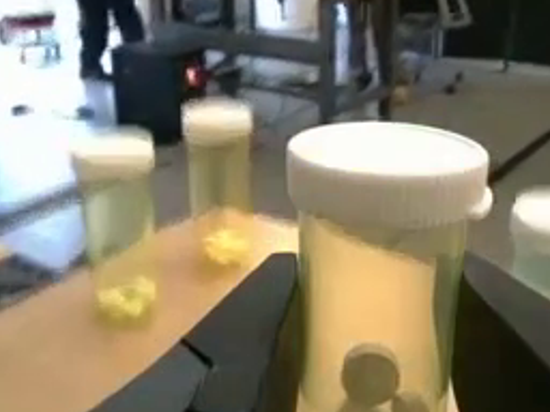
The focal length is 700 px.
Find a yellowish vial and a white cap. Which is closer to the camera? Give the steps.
Yellowish vial: at (114, 157), depth ~ 22.3 cm
White cap: at (381, 174), depth ~ 8.6 cm
Compare the depths: 8.6 < 22.3
Answer: white cap
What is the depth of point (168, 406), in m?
0.061
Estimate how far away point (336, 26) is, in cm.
310.9
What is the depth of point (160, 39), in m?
3.445
